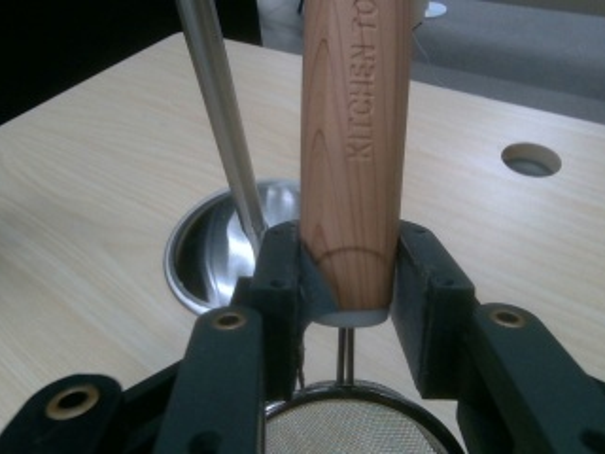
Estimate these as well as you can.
How far apart are the surface at <380, 417> and the surface at <93, 129> in real space, point to point? -> Roughly 48.4 cm.
Give me the range from the camera to the surface at <267, 182>. -> The camera is 36.9 cm from the surface at <267, 182>.
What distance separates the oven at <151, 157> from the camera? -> I don't see the oven anywhere in the frame.
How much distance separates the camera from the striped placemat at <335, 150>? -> The camera can't see the striped placemat from here.
